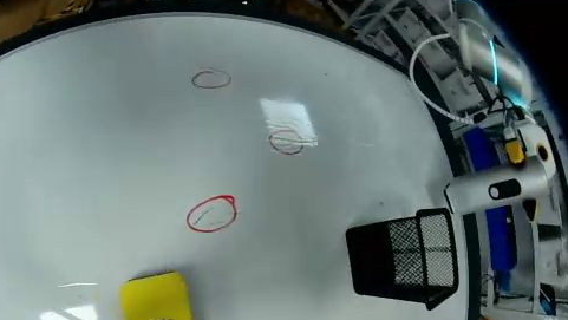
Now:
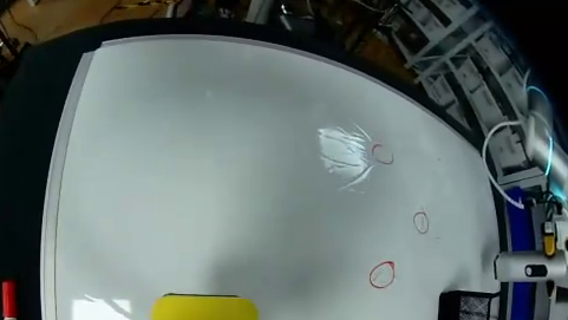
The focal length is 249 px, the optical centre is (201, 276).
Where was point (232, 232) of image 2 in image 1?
[19, 210]
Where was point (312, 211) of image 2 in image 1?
[95, 165]
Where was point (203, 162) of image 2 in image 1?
[3, 157]
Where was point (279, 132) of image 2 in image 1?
[70, 103]
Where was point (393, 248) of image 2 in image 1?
[230, 178]
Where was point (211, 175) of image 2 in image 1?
[7, 166]
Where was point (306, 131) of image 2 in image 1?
[101, 89]
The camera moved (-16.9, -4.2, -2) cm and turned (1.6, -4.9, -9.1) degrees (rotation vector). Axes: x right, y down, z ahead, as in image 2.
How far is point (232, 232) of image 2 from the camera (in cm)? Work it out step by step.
Match in image 1: (19, 210)
Lens distortion: too large to triangulate
Depth by eye ≈ 21.5 cm
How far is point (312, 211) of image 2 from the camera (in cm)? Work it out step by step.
Match in image 1: (95, 165)
Lens distortion: too large to triangulate
Depth by eye ≈ 21.9 cm
